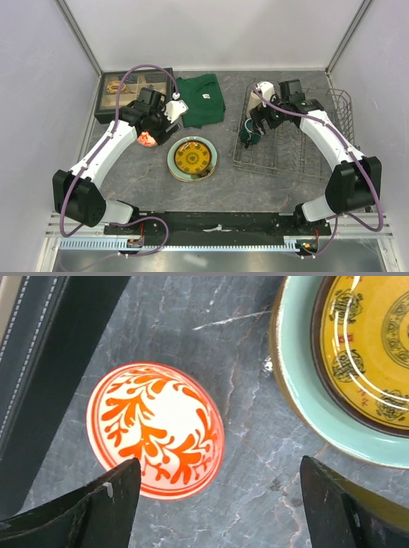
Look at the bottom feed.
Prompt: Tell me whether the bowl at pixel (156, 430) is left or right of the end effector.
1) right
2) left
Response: 2) left

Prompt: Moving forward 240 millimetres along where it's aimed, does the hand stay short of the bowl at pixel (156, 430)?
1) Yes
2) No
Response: 2) No

